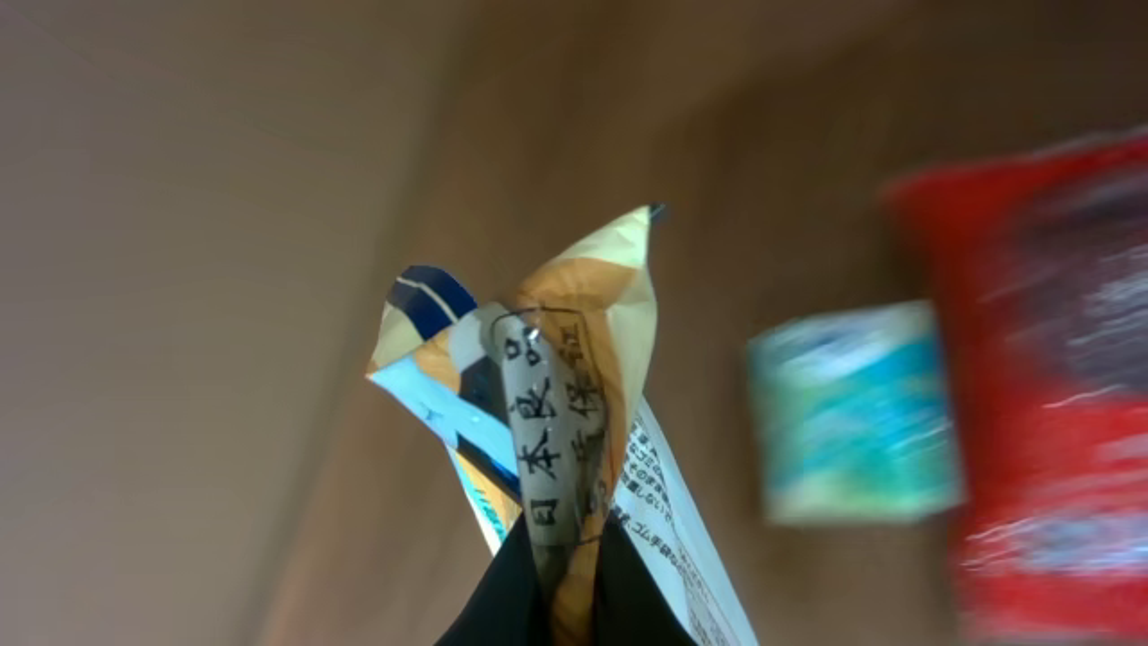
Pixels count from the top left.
What does the teal box measure across in meters? Round it. The width across the teal box works out to 0.07 m.
Looking at this photo, is the teal box or the red packet farther from where the picture was taken? Of the teal box and the red packet, the more remote from the camera is the teal box.
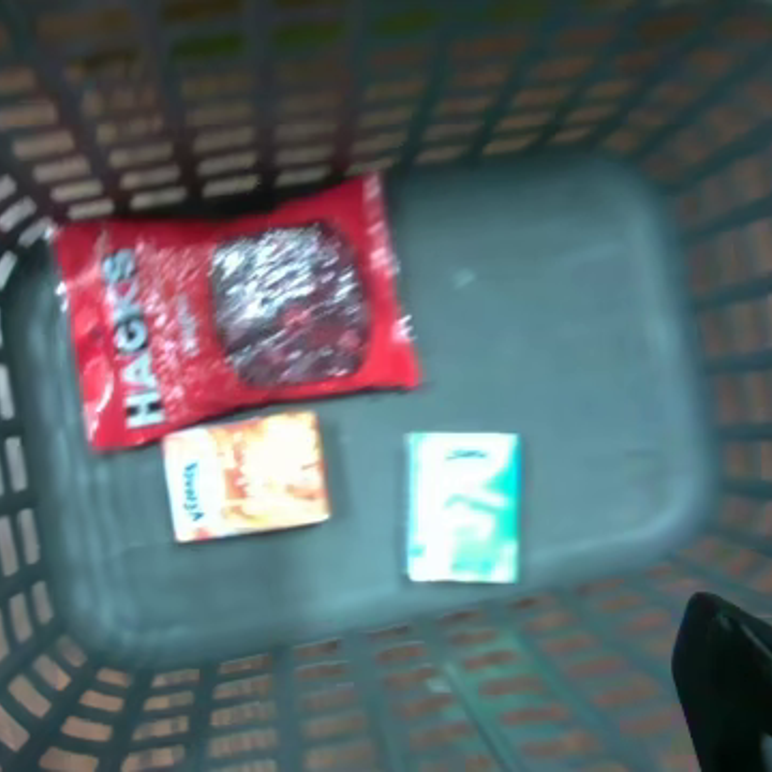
What does the orange sachet measure across in meters? Round it. The width across the orange sachet works out to 0.05 m.
